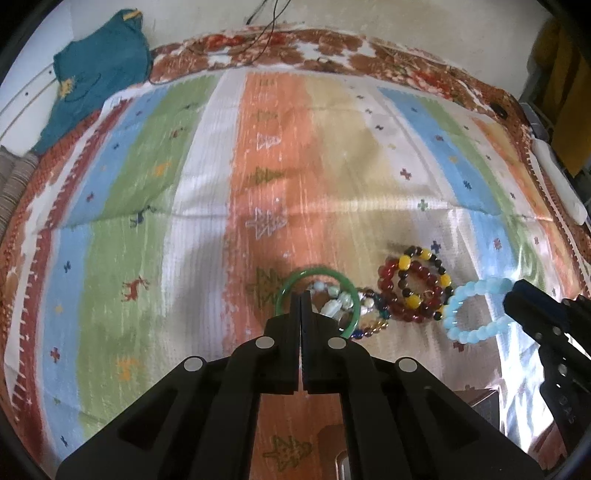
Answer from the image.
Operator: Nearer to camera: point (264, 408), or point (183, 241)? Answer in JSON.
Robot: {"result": "point (264, 408)"}
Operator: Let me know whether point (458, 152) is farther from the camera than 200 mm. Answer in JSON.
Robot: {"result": true}
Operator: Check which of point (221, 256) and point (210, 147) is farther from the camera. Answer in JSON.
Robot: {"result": "point (210, 147)"}
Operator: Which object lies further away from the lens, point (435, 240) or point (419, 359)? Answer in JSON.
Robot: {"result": "point (435, 240)"}
